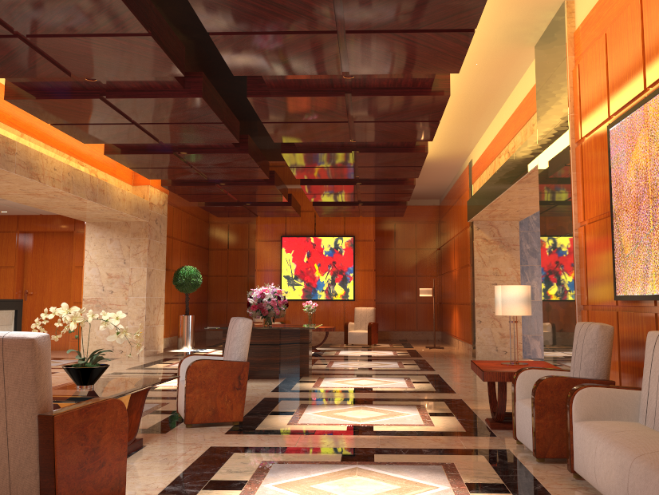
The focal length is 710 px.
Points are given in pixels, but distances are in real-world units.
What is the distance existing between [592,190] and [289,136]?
420 cm

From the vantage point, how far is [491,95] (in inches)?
411

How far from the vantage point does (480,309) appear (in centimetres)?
1406

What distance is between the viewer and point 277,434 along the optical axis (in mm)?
6052

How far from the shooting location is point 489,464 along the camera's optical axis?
4.94 metres

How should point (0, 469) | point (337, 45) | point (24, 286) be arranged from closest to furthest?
1. point (0, 469)
2. point (337, 45)
3. point (24, 286)

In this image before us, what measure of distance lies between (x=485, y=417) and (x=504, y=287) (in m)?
1.34

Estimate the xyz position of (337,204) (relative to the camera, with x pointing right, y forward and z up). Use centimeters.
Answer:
(17, 1611, 98)

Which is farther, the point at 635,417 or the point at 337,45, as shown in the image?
the point at 337,45

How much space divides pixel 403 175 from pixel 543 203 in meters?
4.31

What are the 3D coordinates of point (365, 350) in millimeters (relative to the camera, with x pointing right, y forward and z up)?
(825, 16466, -2370)

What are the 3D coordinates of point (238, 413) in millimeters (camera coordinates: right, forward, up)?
(-817, 6468, -1493)

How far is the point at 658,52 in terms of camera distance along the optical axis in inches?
193

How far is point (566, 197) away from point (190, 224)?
44.7ft

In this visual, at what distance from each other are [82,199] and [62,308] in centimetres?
663

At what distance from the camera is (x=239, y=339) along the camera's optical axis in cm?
661

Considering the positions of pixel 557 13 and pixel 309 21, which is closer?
pixel 309 21

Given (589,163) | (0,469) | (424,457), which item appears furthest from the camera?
(589,163)

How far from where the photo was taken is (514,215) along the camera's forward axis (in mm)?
13354

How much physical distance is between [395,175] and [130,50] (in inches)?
263

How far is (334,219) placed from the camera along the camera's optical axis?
62.7 feet

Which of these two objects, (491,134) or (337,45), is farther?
(491,134)

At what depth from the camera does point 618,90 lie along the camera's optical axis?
5.72 m
